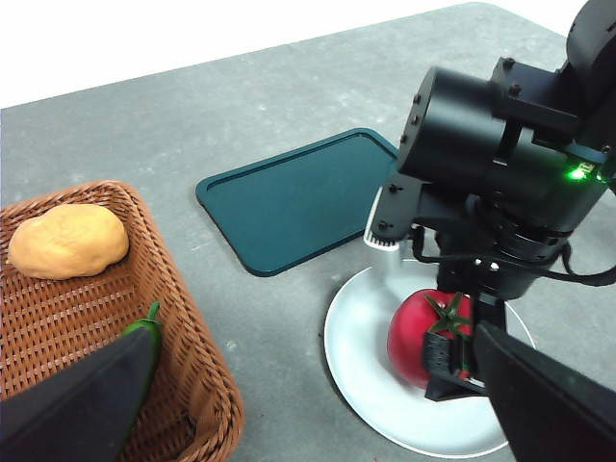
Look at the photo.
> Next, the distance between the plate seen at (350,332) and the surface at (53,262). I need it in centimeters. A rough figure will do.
26 centimeters
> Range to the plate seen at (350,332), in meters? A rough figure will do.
0.40 meters
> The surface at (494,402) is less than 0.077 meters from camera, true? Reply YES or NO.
NO
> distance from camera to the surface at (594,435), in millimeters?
75 millimeters
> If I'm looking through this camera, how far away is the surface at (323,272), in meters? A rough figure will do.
0.45 meters
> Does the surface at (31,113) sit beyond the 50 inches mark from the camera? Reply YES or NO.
NO
